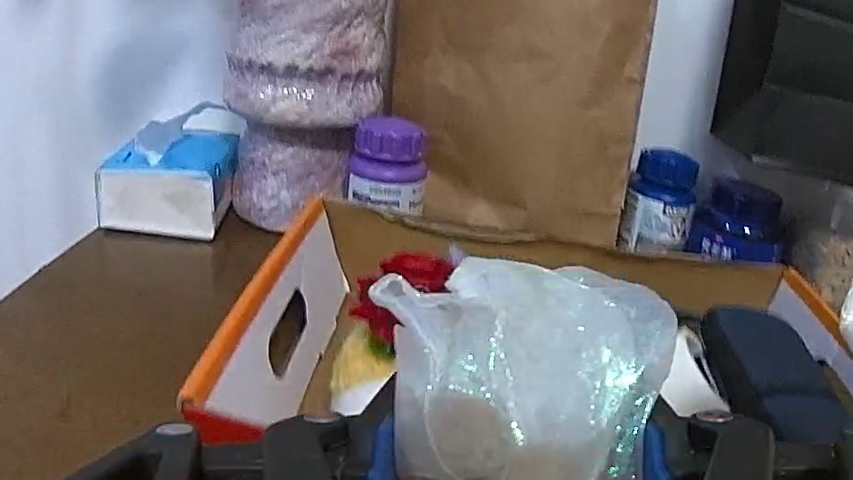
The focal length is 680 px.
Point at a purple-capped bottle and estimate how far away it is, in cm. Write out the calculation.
Location: (387, 174)
Edges: (350, 157), (427, 170)
Size in pixels = √((427 - 350)² + (170 - 157)²) = 78 px
True size ≈ 5.9 cm
Distance = focal length · true size / size in pixels = 680 · 5.9 / 78 = 51.4 cm
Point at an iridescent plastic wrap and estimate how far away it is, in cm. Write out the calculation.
Location: (533, 375)
Edges: (396, 392), (647, 416)
Size in pixels = √((647 - 396)² + (416 - 392)²) = 252 px
True size ≈ 4.5 cm
Distance = focal length · true size / size in pixels = 680 · 4.5 / 252 = 12.1 cm
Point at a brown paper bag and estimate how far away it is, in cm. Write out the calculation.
Location: (523, 43)
Edges: (398, 14), (648, 52)
Size in pixels = √((648 - 398)² + (52 - 14)²) = 253 px
True size ≈ 20.6 cm
Distance = focal length · true size / size in pixels = 680 · 20.6 / 253 = 55.4 cm
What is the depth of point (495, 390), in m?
0.111
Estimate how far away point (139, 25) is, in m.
0.578
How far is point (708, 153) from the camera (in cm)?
61.7
